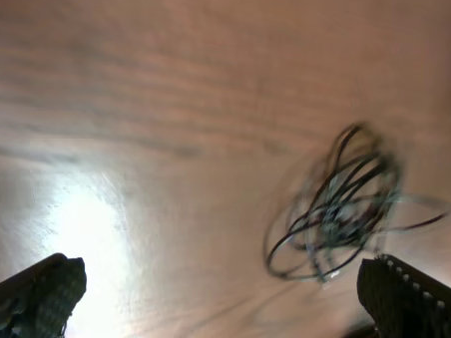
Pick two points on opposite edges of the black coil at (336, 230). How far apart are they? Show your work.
True size: about 20.7 cm
Edges: (286, 280), (402, 166)
Size in the image = sqrt((402 - 286)^2 + (280 - 166)^2) = 163 px
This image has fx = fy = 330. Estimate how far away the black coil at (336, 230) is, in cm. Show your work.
Distance from the camera = focal length * true size / size in the image = 330 * 20.7 / 163 = 41.9 cm
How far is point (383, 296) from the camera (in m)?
0.091
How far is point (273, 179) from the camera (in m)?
0.309
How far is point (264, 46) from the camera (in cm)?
24.3
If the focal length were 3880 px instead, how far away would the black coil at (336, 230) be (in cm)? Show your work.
Distance from the camera = focal length * true size / size in the image = 3880 * 20.7 / 163 = 492.7 cm
